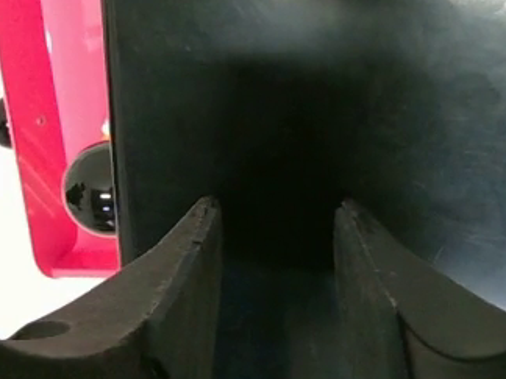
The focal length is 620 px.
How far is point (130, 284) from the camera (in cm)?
9.2
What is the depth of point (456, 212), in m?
0.15
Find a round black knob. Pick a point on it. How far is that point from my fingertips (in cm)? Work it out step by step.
Where the fingertips would meet: at (277, 212), depth: about 14.9 cm
Round black knob: at (88, 186), depth: about 18.5 cm
Ahead = object depth - fingertip depth = 18.5 - 14.9 = 3.6 cm
Right of the fingertips: about -5.8 cm
Down from the fingertips: about -0.3 cm
Distance = sqrt(ahead^2 + right^2 + down^2) = sqrt(3.6^2 + (-5.8)^2 + (-0.3)^2) = 6.8 cm
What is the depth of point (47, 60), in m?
0.33
